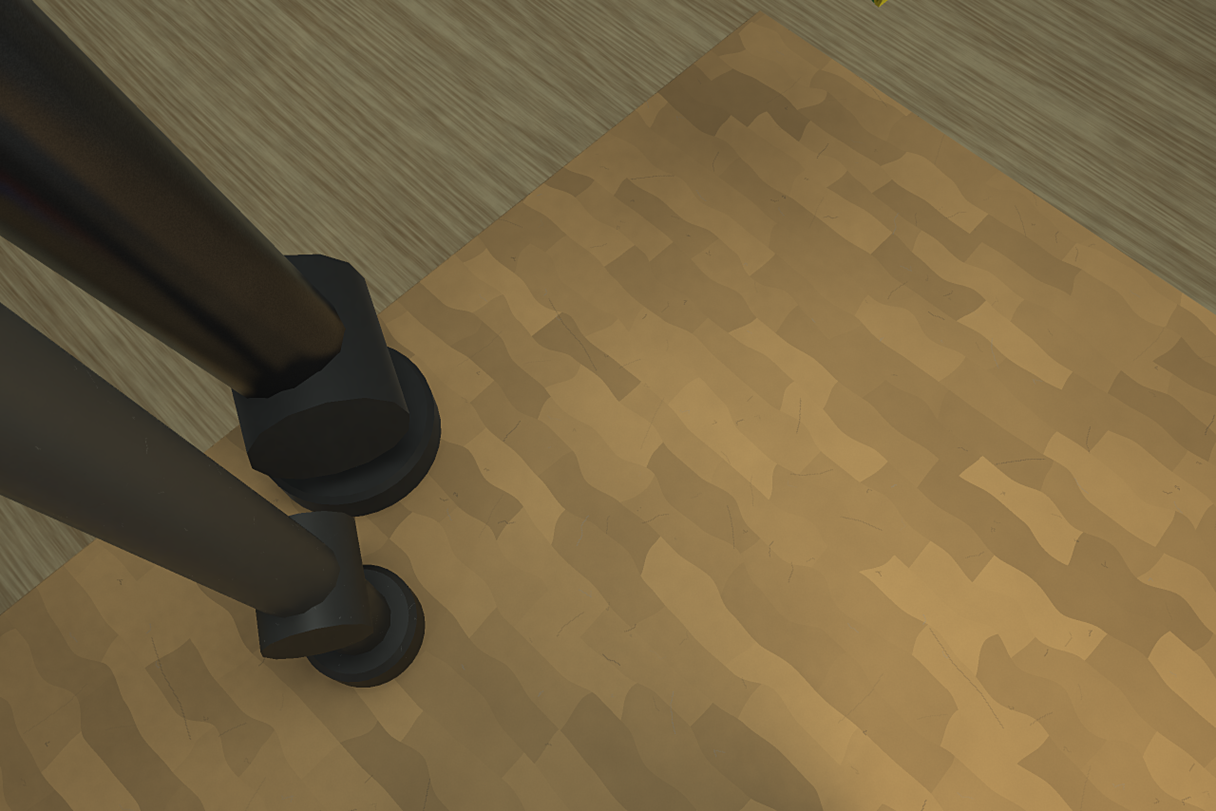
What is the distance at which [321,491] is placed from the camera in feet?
1.789

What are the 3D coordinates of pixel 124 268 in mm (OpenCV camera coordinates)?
(-184, -52, 334)

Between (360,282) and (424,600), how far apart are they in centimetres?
20.1

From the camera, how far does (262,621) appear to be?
40.7 centimetres

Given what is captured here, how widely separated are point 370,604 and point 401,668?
7.3 centimetres

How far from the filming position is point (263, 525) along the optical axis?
33.5cm

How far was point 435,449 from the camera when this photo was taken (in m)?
0.584

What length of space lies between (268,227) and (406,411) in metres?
1.136

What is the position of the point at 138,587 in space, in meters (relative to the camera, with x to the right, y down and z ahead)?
(-0.297, 0.115, 0.555)

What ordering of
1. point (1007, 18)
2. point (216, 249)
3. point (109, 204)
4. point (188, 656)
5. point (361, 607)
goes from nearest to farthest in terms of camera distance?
point (109, 204)
point (216, 249)
point (361, 607)
point (188, 656)
point (1007, 18)

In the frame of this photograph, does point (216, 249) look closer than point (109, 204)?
No

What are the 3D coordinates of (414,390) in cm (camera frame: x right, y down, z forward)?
(-12.7, -1.0, 57.4)

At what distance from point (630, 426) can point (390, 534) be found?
0.571ft

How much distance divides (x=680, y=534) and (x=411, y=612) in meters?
0.176

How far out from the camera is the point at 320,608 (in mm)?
402

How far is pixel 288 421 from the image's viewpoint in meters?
0.449

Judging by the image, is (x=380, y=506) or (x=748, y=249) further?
(x=748, y=249)

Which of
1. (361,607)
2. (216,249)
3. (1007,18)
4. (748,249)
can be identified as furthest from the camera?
(1007,18)

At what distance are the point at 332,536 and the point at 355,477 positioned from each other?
0.430 feet

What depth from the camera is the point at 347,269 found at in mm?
506

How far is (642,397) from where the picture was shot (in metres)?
0.613

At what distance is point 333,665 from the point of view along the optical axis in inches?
19.78

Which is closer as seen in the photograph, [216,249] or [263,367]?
[216,249]
